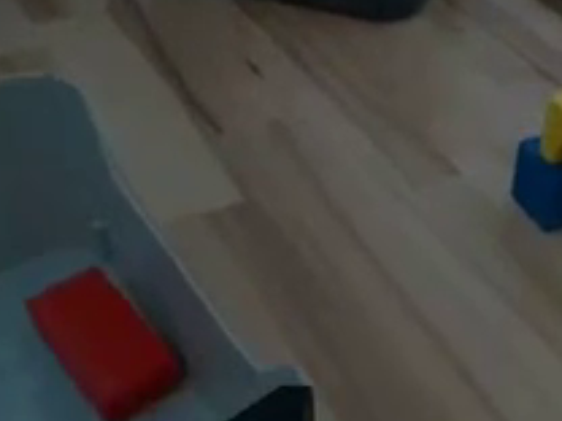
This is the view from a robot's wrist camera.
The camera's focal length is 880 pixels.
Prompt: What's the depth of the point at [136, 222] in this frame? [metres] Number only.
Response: 0.312

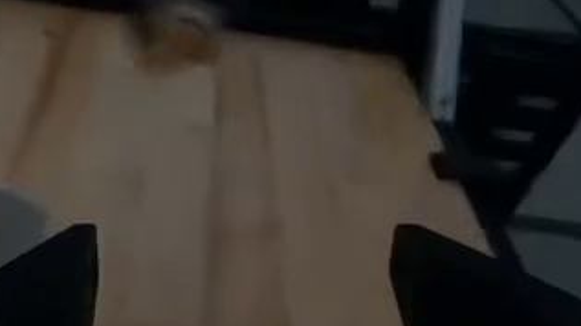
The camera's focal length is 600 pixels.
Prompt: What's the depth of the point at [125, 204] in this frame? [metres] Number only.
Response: 0.378

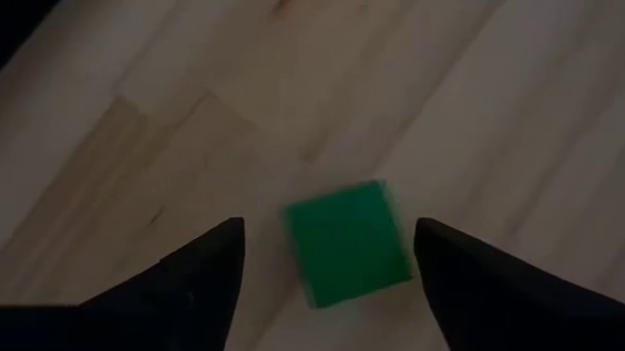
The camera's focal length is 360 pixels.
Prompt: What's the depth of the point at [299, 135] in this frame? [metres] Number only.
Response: 0.128

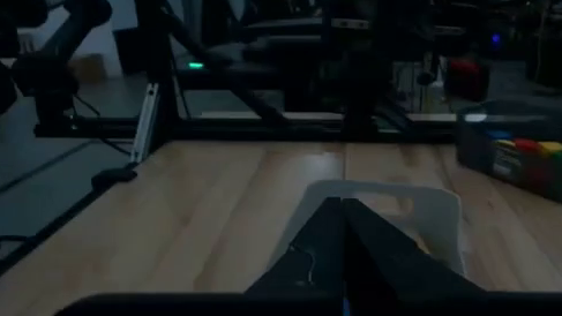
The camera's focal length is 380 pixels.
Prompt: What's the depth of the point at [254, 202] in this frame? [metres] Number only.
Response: 0.496

